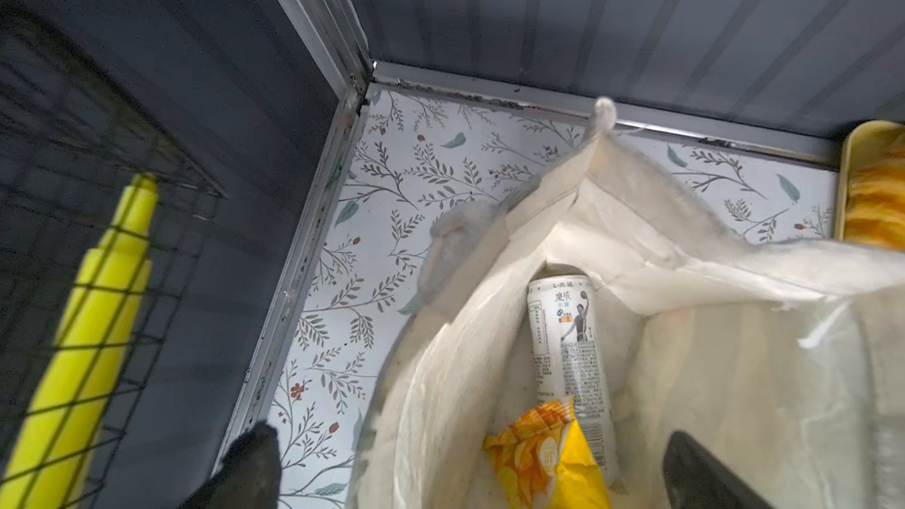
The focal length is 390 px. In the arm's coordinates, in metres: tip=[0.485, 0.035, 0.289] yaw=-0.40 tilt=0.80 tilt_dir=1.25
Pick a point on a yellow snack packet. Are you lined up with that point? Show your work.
Yellow snack packet: pixel (555, 486)
Where the gripper would land if lowered straight down: (487, 401)
Offset right in the image ≈ 0.043 m
Offset up in the image ≈ -0.042 m
Image right, in the arm's axes = (cos(yaw), sin(yaw)) = (cos(-0.40), sin(-0.40)) = (0.921, -0.389)
Image up, in the arm's axes = (-sin(yaw), cos(yaw)) = (0.389, 0.921)
Move = offset right * image right + offset up * image up = 0.043 * (0.921, -0.389) + (-0.042) * (0.389, 0.921) = (0.023, -0.055) m
Goal = tip + move = (0.485, 0.035) + (0.023, -0.055) = (0.508, -0.020) m
Distance to move = sqrt(0.023^2 + (-0.055)^2) = 0.060 m
Lined up (within 0.02 m)? 0.060 >= 0.02, so no
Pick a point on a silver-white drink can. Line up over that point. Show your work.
Silver-white drink can: pixel (570, 354)
Where the gripper would land if lowered straight down: (487, 401)
Offset right in the image ≈ 0.066 m
Offset up in the image ≈ 0.032 m
Image right, in the arm's axes = (cos(yaw), sin(yaw)) = (cos(-0.40), sin(-0.40)) = (0.921, -0.389)
Image up, in the arm's axes = (-sin(yaw), cos(yaw)) = (0.389, 0.921)
Move = offset right * image right + offset up * image up = 0.066 * (0.921, -0.389) + 0.032 * (0.389, 0.921) = (0.073, 0.004) m
Goal = tip + move = (0.485, 0.035) + (0.073, 0.004) = (0.558, 0.039) m
Distance to move = sqrt(0.073^2 + 0.004^2) = 0.073 m
Lined up to begin with (within 0.02 m)? 0.073 >= 0.02, so no
